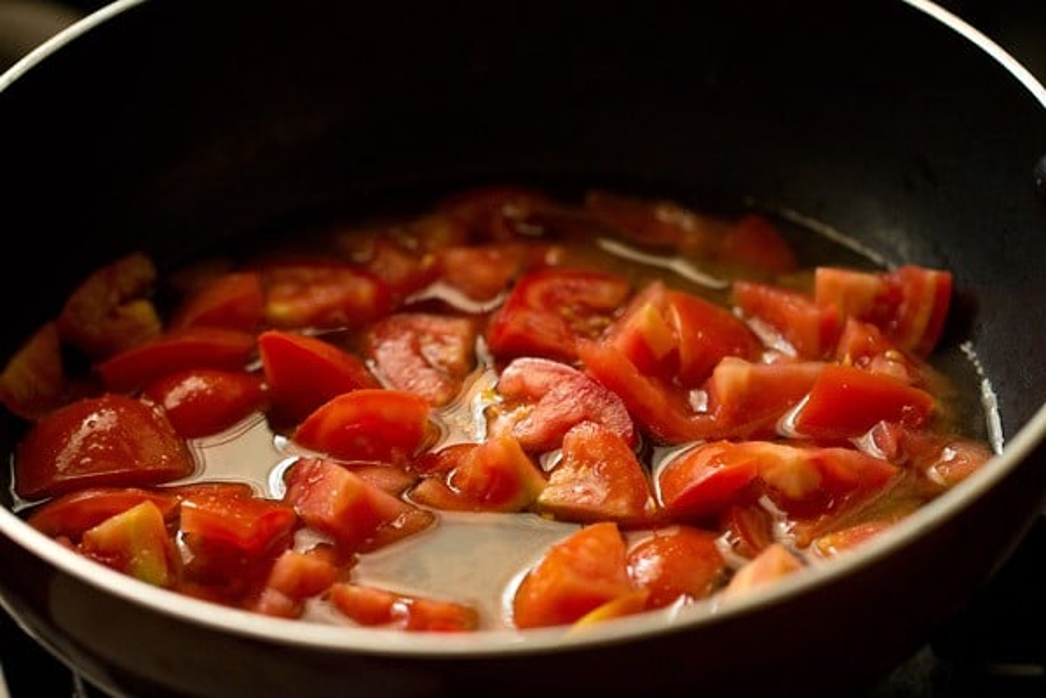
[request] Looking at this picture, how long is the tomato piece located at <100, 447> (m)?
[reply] It measures roughly 0.042 meters.
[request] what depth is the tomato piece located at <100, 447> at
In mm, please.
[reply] I'd estimate 552 millimeters.
